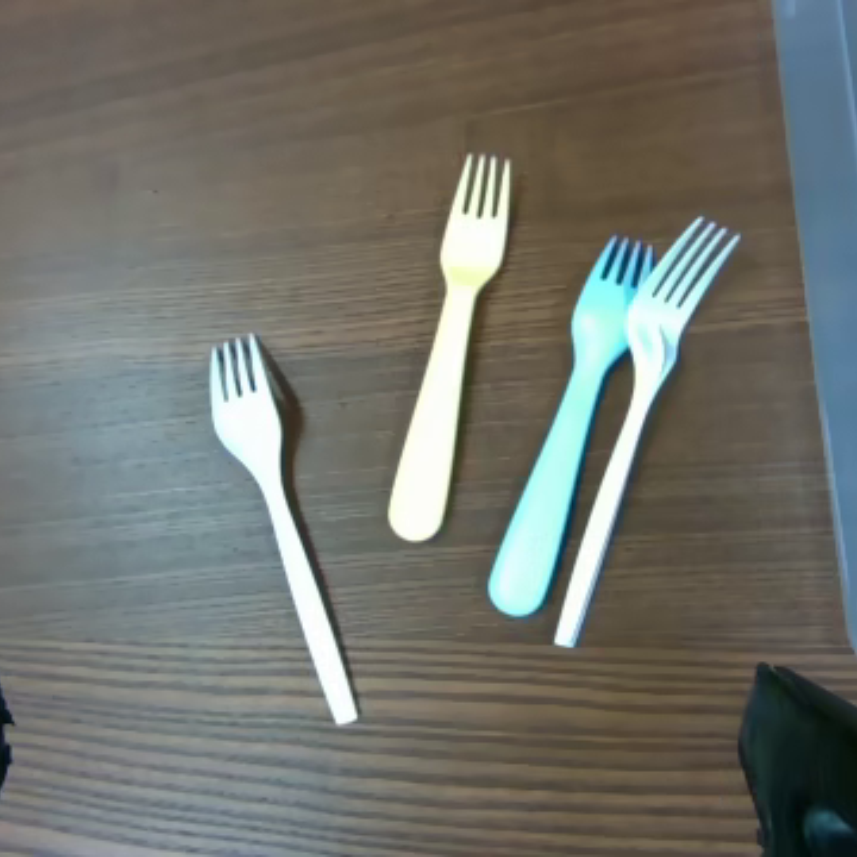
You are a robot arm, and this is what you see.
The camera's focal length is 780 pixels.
[request] Sideways bump of the yellow plastic fork at (x=479, y=213) with the gripper: trailing edge is left or right, camera view?
[reply] left
[request] If a cloth is pulled across the picture starting from the left edge, which gets covered first: the blue fork at (x=536, y=527) or the thin white fork at (x=665, y=301)?
[reply] the blue fork
[request] If the thin white fork at (x=665, y=301) should be pushed away from the blue fork at (x=536, y=527), do the fingers go on its right or left side in the camera image?
[reply] left
